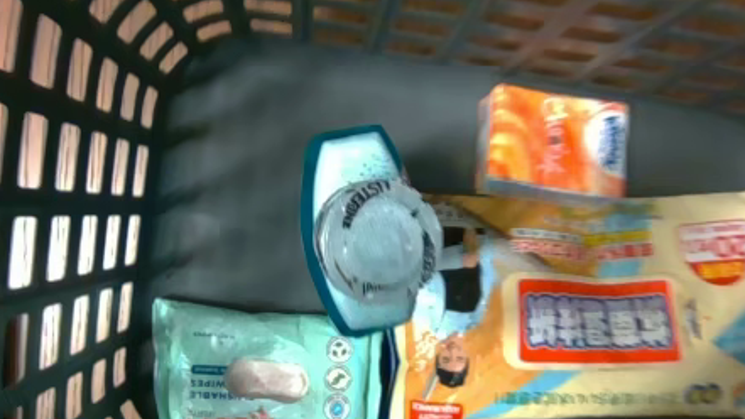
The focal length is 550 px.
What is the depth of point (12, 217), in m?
0.181
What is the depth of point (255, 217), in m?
0.308
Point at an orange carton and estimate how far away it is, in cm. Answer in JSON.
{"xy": [554, 136], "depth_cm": 27.6}
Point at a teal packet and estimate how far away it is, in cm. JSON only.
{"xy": [266, 380], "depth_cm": 29.0}
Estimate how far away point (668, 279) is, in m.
0.285
